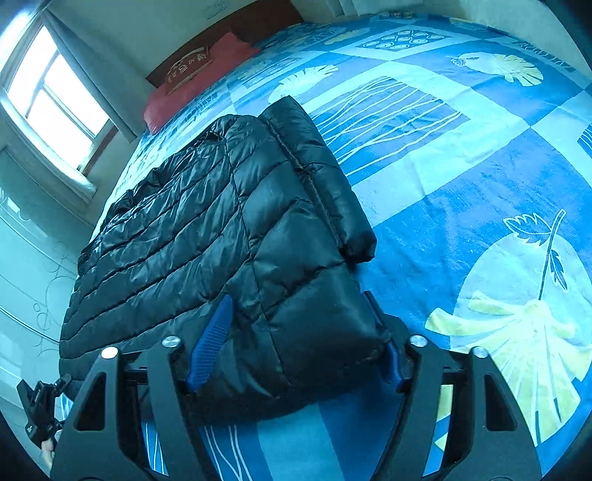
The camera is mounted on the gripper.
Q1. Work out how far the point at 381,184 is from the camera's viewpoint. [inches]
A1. 5.6 in

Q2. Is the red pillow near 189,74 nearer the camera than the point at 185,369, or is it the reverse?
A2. the point at 185,369

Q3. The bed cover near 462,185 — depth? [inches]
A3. 4.4 in

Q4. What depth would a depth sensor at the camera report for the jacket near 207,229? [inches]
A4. 6.1 in

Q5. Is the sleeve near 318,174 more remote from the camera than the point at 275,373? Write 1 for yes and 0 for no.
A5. 1

